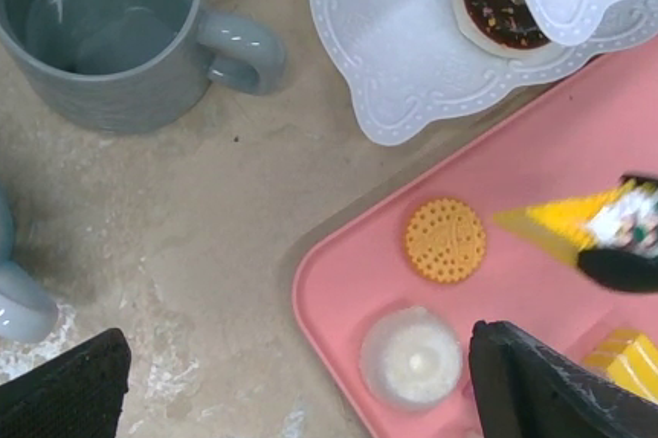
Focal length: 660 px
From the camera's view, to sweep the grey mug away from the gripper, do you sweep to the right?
no
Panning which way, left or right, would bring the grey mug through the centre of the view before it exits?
left
